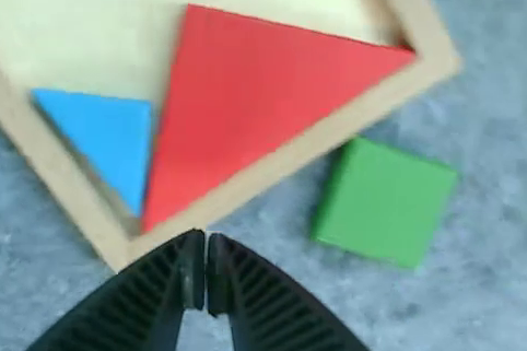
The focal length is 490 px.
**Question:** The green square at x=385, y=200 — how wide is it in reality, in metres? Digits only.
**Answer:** 0.037

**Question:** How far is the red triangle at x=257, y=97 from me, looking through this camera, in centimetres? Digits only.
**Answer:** 14.3

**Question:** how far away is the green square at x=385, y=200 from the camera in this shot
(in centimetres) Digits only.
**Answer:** 15.2

